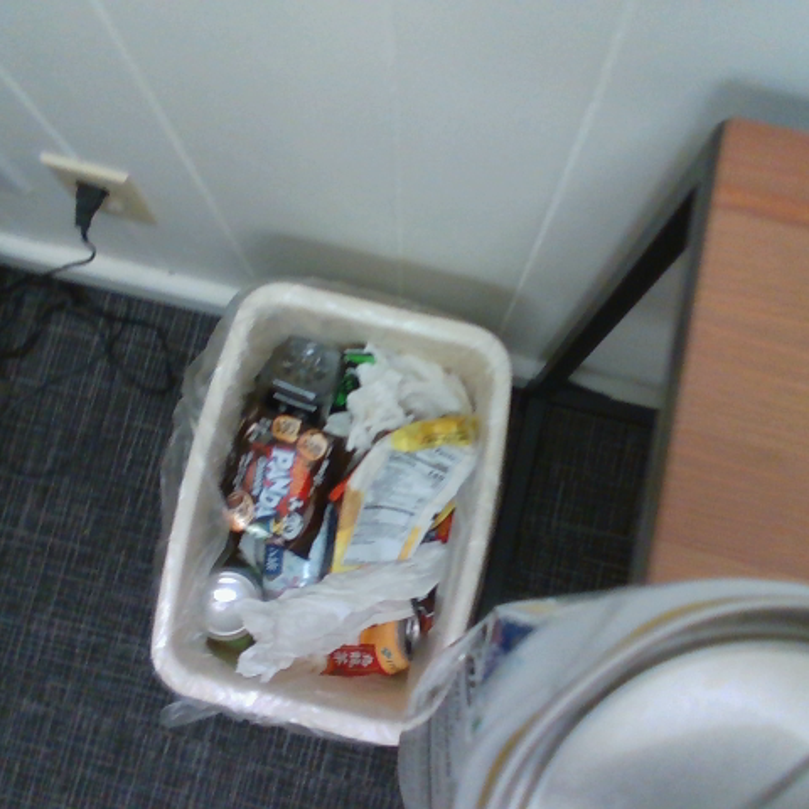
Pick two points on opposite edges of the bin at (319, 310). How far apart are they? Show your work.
Physical size ~ 37.5 cm
Edge pixels: (286, 723), (384, 304)
Size in the image = sqrt((384 - 286)**2 + (723 - 304)**2) = 430 px
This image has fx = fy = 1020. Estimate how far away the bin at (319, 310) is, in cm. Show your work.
Distance = focal length * physical size / size in the image = 1020 * 37.5 / 430 = 89.0 cm
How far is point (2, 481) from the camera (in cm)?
125.1
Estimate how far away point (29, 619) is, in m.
1.223
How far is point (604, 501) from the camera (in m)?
1.238
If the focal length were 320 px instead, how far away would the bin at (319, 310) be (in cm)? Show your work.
Distance = focal length * physical size / size in the image = 320 * 37.5 / 430 = 27.9 cm
